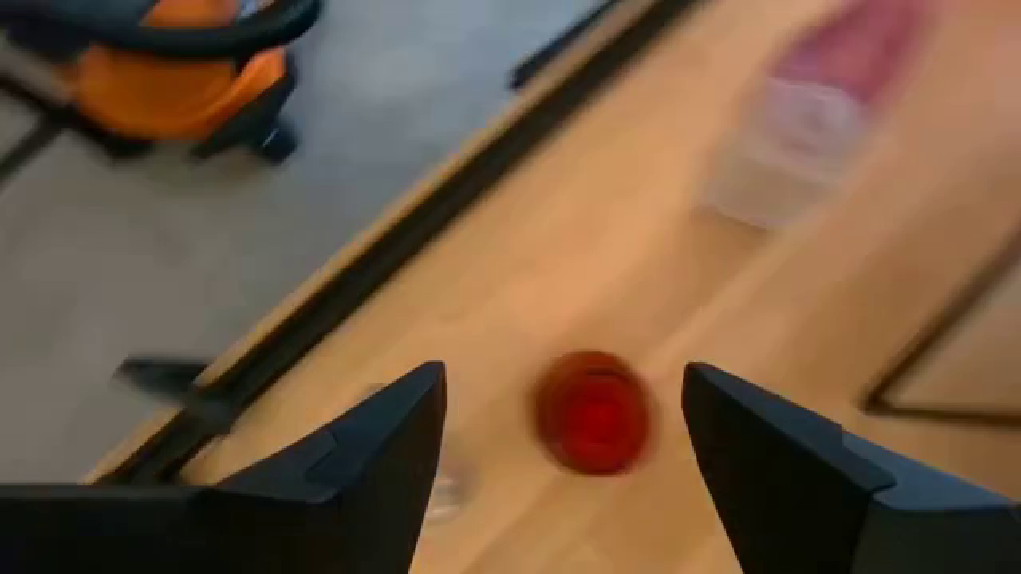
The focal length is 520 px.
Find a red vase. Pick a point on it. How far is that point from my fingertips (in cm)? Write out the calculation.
Where the fingertips would meet: pixel (562, 382), depth ≈ 11.0 cm
Red vase: pixel (594, 413), depth ≈ 28.3 cm
Ahead = object depth - fingertip depth = 28.3 - 11.0 = 17.3 cm
Right of the fingertips ≈ 3.3 cm
Down from the fingertips ≈ 4.7 cm
Total distance = √(ahead² + right² + down²) = √(17.3² + 3.3² + 4.7²) = 18.2 cm
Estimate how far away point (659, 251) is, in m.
0.33
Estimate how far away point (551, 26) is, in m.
1.28
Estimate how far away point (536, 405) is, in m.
0.31
